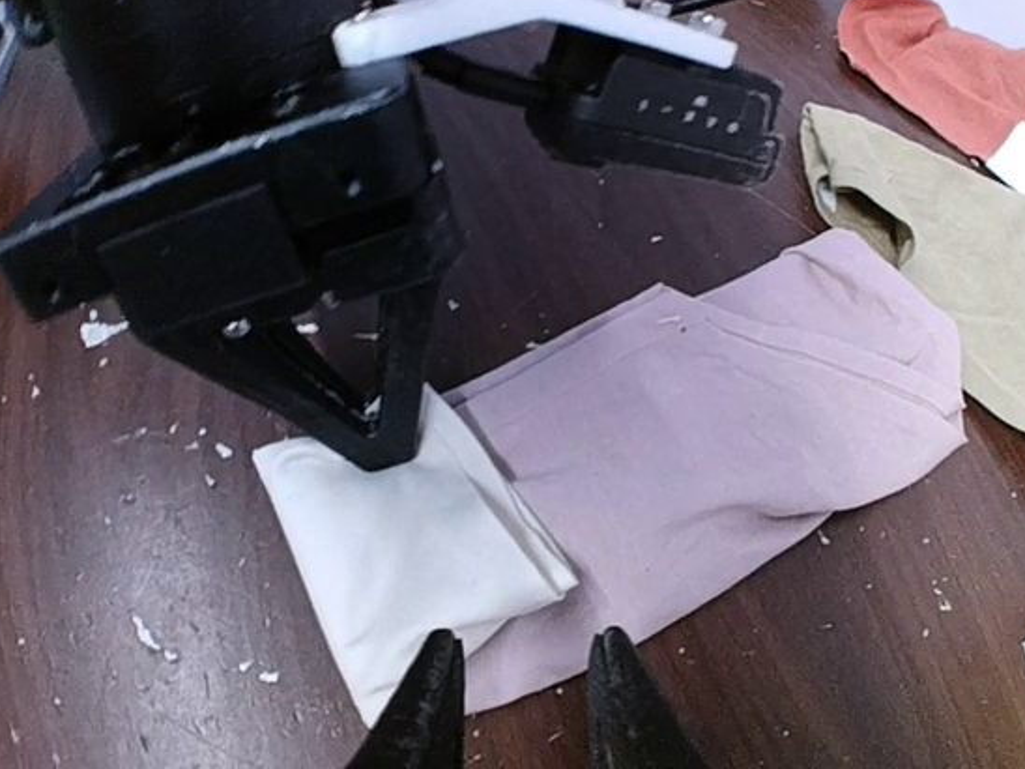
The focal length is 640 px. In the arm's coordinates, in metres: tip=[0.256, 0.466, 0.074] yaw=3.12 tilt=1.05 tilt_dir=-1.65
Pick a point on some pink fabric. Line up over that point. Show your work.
Pink fabric: pixel (681, 436)
Spot straight below the gripper: (503, 681)
Error right in the image ≈ 0.050 m
Error up in the image ≈ 0.065 m
Image right, in the arm's axes = (cos(yaw), sin(yaw)) = (cos(3.12), sin(3.12)) = (-1.000, 0.022)
Image up, in the arm's axes = (-sin(yaw), cos(yaw)) = (-0.022, -1.000)
Move = error right × image right + error up × image up = 0.050 × (-1.000, 0.022) + 0.065 × (-0.022, -1.000) = (-0.051, -0.064) m
Goal = tip + move = (0.256, 0.466) + (-0.051, -0.064) = (0.205, 0.402) m
Length of the move = √((-0.051)² + (-0.064)²) = 0.082 m
Lined up to begin with (within 0.02 m)? 0.082 ≥ 0.02, so no
